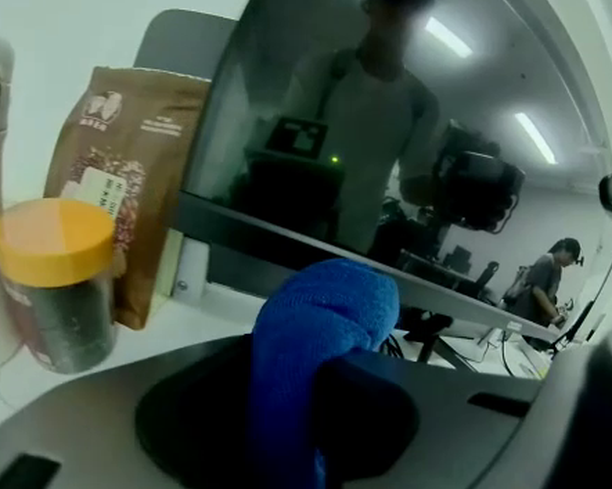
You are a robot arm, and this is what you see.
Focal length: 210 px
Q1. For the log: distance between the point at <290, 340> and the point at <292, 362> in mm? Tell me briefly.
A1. About 8 mm apart.

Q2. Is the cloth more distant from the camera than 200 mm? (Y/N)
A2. N

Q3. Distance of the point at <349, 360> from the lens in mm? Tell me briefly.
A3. About 74 mm.

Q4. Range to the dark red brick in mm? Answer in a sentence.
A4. No dark red brick in view, so I can't say.

